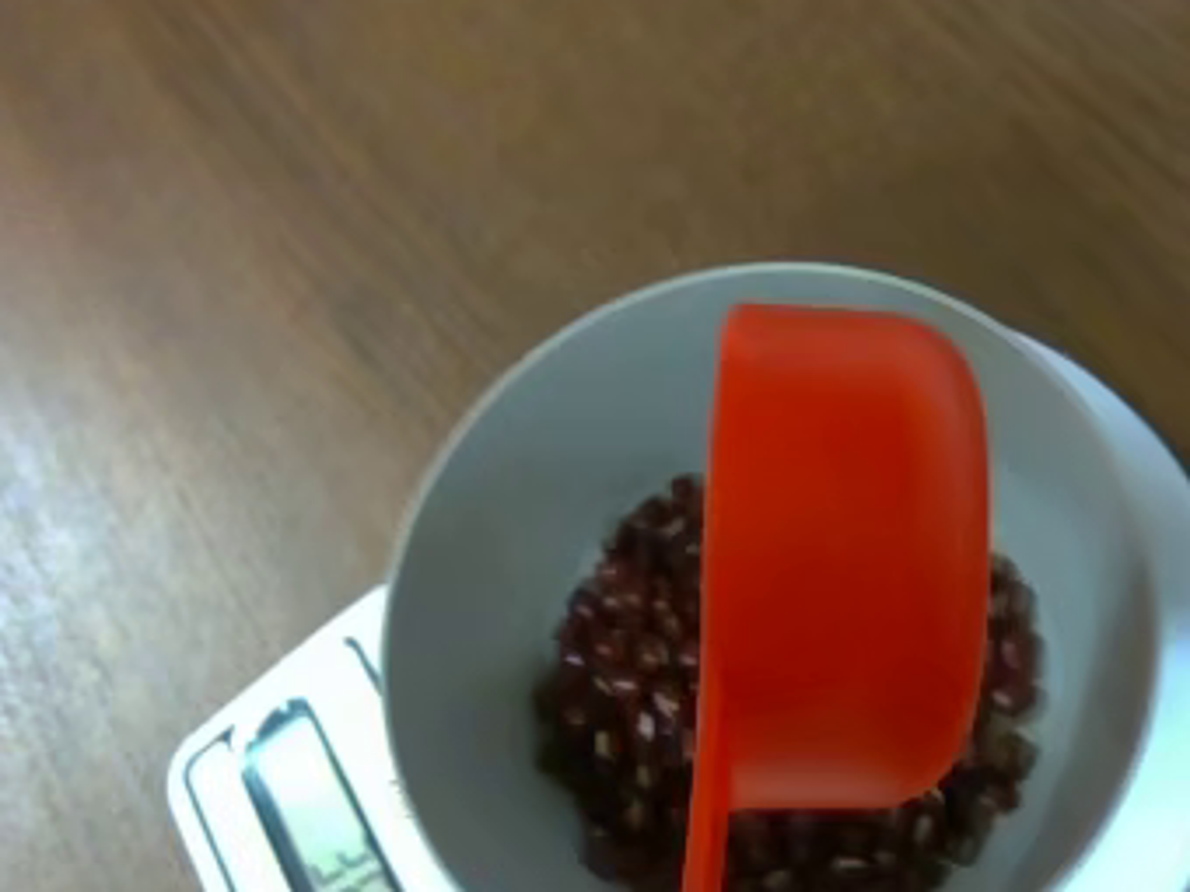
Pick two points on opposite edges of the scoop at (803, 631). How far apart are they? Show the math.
Real size ≈ 2.8 cm
Edge pixels: (701, 625), (981, 642)
Size in the image = √((981 − 701)² + (642 − 625)²) = 281 px
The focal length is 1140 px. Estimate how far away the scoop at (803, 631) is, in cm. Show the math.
Distance = focal length × real size / size in the image = 1140 × 2.8 / 281 = 11.4 cm
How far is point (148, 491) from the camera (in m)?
0.313
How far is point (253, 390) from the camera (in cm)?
31.5
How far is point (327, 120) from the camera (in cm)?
33.9
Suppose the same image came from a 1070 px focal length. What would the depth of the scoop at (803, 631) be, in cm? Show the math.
Distance = focal length × real size / size in the image = 1070 × 2.8 / 281 = 10.7 cm
